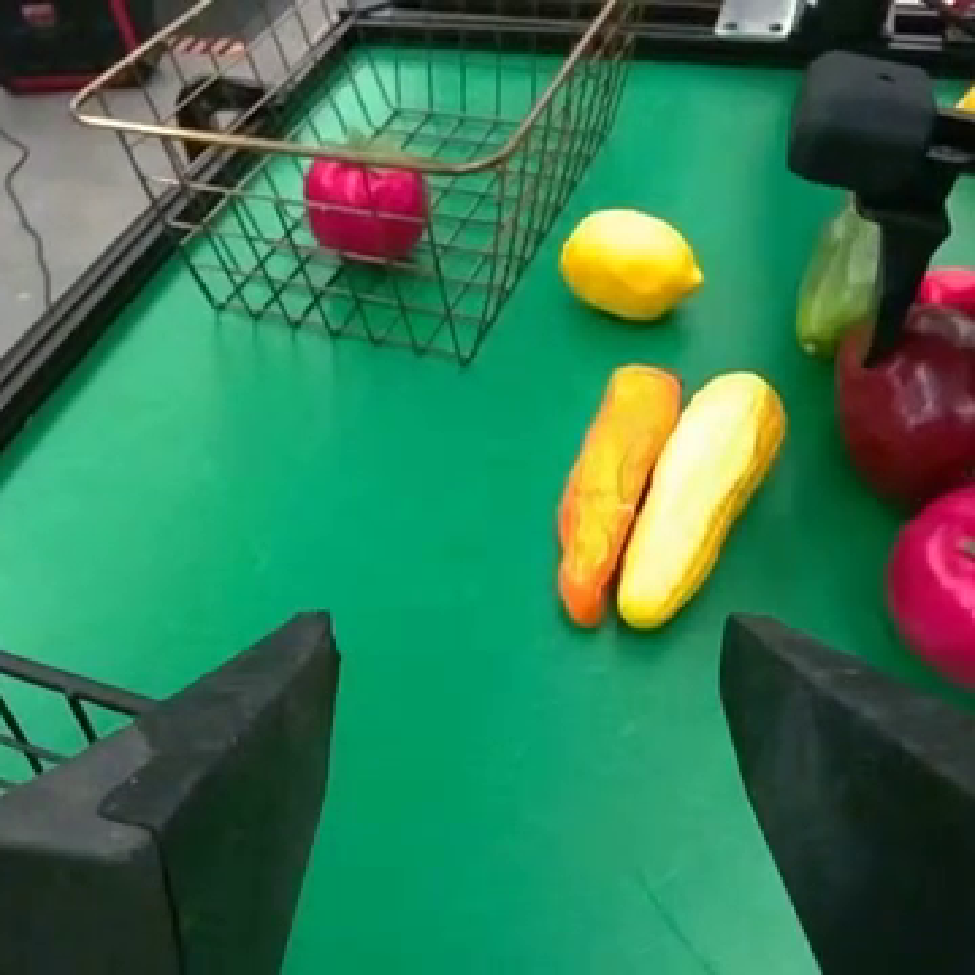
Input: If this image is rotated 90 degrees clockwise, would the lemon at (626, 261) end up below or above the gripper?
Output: Below.
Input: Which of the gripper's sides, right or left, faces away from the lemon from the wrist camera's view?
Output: Left.
